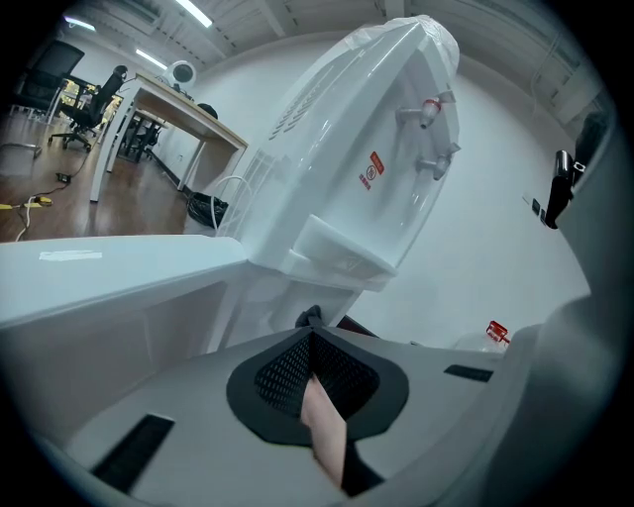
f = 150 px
Along the camera's viewing axis, pixel column 242, row 148 is 96.4 cm out.
The z-distance from the camera to pixel column 405, row 314 is 68.7 cm.
Of pixel column 204, row 288 and pixel column 430, row 271, the camera is closer to pixel column 204, row 288.
The Euclidean distance from pixel column 430, row 271 to pixel column 251, row 134 measures 163.1 cm.
The depth of pixel column 251, row 134 is 102.3 cm.
